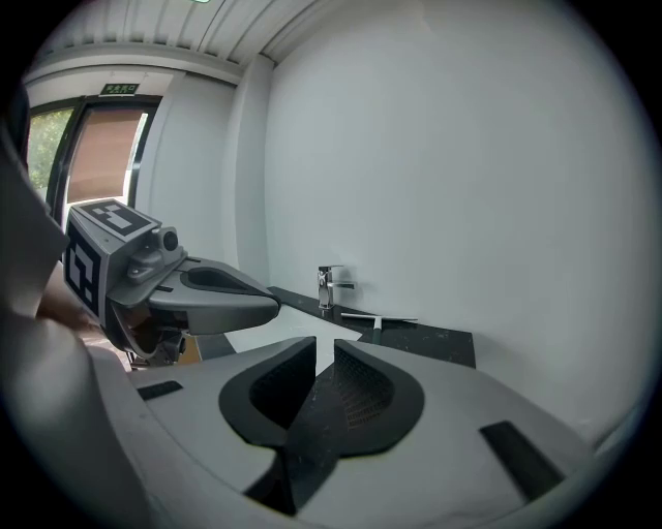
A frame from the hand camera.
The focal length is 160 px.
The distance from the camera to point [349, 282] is 567 millimeters.
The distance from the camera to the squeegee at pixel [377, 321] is 447 millimeters.
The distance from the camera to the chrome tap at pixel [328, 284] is 576 millimeters.
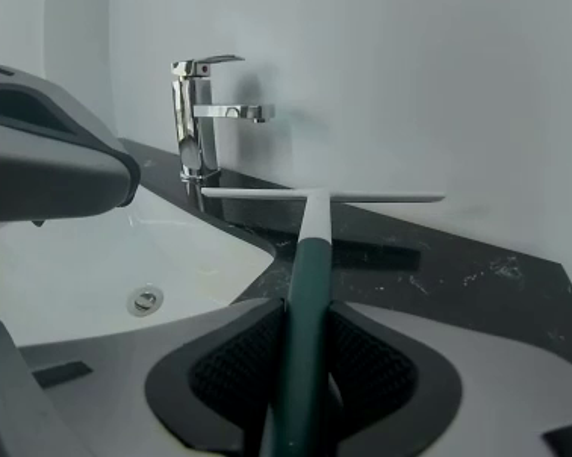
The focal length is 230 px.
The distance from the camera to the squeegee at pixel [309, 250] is 125 millimeters.
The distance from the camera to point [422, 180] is 223 millimeters.
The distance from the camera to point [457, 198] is 209 millimeters.
